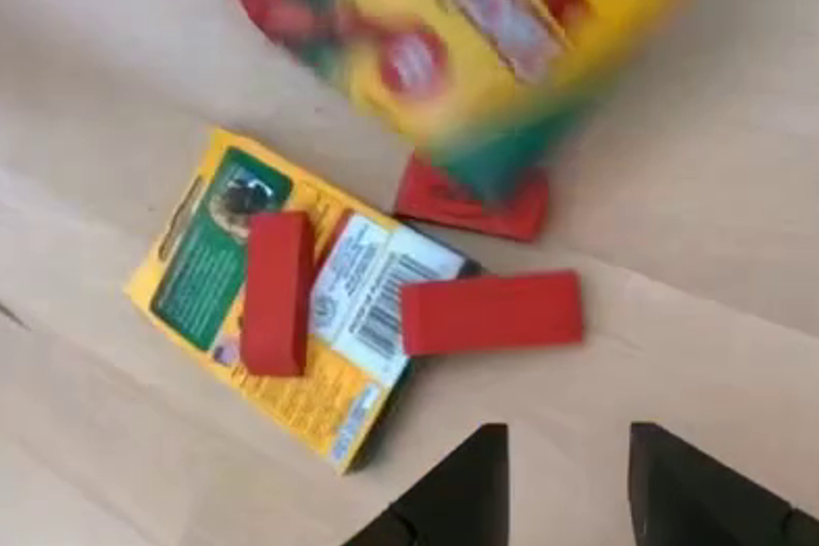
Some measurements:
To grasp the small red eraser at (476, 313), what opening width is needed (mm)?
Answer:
19 millimetres
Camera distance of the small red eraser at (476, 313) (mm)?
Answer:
185 millimetres
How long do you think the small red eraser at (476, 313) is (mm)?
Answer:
49 millimetres
